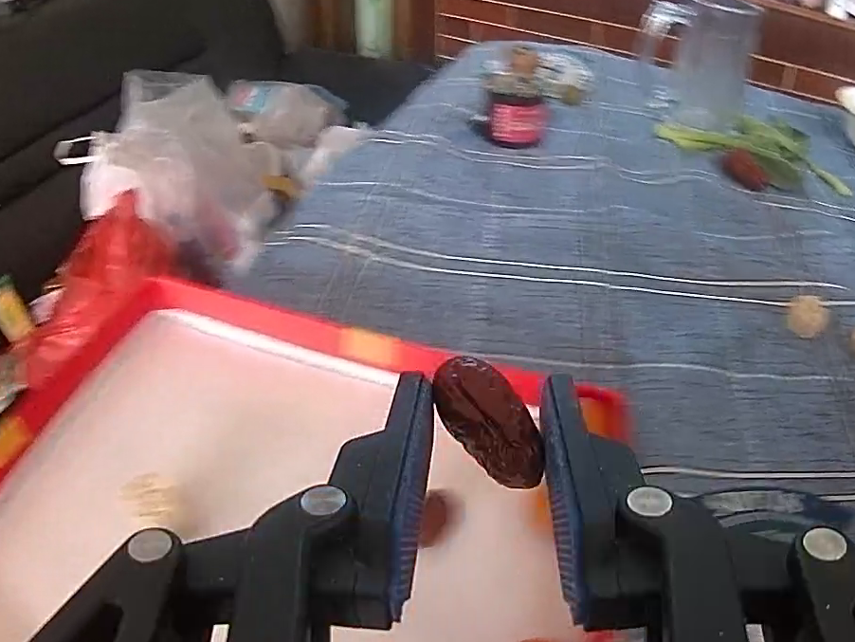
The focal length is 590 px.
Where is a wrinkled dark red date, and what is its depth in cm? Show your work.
Position in the image: (479, 408)
Edge pixels: (465, 447), (518, 398)
Span in pixels = sqrt((518 - 465)^2 + (447 - 398)^2) = 72 px
Real span ≈ 1.5 cm
Distance from the camera = focal length * real span / span in pixels = 590 * 1.5 / 72 = 12.3 cm
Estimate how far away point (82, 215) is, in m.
0.818
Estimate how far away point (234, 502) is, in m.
0.212
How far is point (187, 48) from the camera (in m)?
1.045
